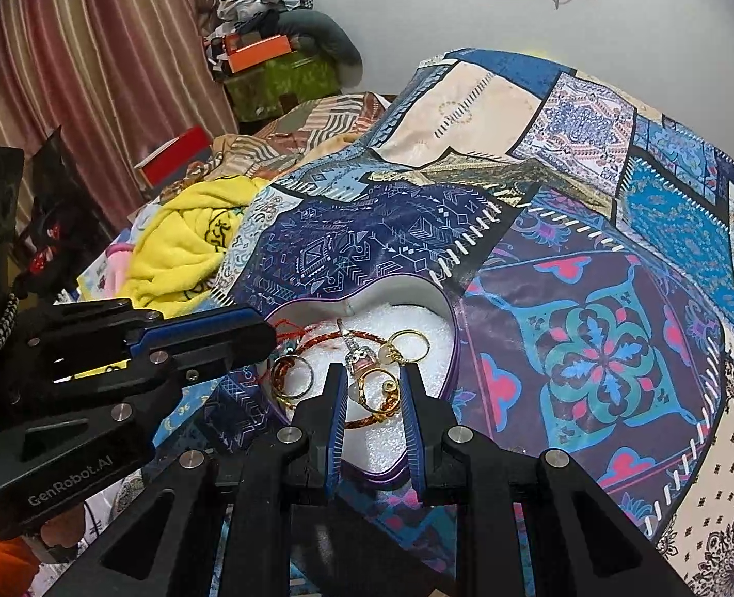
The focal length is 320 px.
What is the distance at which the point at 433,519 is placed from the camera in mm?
115

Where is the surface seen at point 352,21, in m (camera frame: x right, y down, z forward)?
(-0.072, -1.330, 1.102)

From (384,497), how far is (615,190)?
44.5cm

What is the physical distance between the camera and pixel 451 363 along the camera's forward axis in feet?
0.42

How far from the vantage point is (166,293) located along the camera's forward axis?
1.147 feet

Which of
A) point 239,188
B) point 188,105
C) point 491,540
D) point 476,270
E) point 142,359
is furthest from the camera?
point 188,105

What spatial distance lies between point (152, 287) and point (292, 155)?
55.0 centimetres

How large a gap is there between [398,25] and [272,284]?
1.45 meters

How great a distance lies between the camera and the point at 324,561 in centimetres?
10.5

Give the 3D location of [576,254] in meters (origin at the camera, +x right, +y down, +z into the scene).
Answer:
(0.134, -0.028, 0.171)

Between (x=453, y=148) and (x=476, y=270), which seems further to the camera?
(x=453, y=148)

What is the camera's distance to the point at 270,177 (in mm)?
647

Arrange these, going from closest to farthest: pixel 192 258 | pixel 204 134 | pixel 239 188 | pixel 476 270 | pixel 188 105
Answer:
pixel 476 270 < pixel 192 258 < pixel 239 188 < pixel 204 134 < pixel 188 105

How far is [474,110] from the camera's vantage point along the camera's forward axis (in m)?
0.41

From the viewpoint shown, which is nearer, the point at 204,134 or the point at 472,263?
the point at 472,263

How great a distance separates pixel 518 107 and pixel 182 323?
0.54 metres

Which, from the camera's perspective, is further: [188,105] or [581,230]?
[188,105]

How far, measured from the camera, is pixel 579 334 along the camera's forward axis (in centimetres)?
14.6

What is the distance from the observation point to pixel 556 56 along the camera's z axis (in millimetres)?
773

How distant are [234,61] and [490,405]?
59.58 inches

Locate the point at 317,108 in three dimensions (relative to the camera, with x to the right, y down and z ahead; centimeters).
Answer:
(-16.0, -61.4, 89.7)

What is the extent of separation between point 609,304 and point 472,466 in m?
0.15

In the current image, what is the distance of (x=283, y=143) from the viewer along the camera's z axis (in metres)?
0.83
